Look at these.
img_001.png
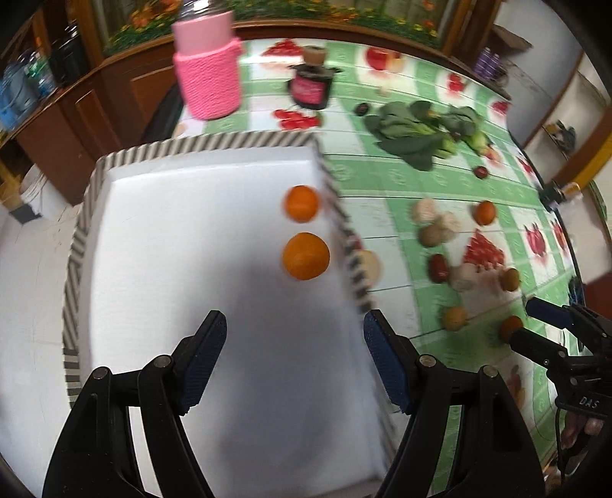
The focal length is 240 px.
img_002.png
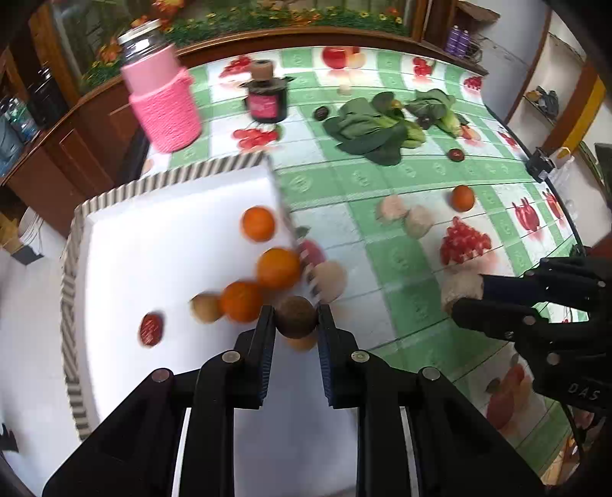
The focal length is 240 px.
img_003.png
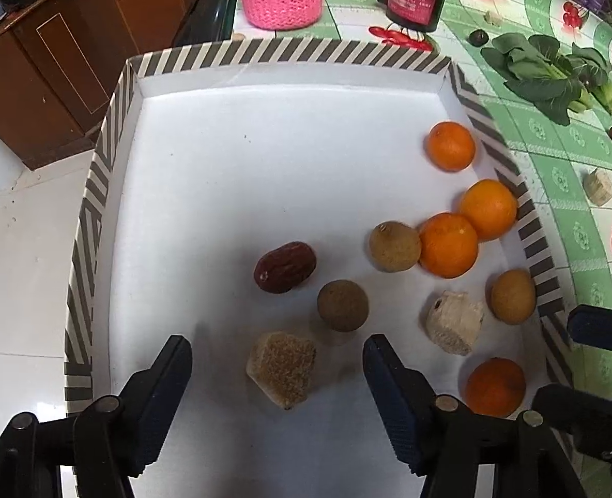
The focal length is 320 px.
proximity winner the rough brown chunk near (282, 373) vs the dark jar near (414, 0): rough brown chunk
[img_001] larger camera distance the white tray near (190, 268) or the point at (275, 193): point at (275, 193)
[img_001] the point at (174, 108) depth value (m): 0.269
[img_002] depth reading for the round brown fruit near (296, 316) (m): 0.108
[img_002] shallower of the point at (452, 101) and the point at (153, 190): point at (153, 190)
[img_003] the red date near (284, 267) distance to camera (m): 0.134
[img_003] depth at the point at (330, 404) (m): 0.128
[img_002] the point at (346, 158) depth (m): 0.261
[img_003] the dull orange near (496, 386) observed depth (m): 0.112
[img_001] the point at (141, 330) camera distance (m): 0.144
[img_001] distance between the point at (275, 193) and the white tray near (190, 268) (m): 0.100
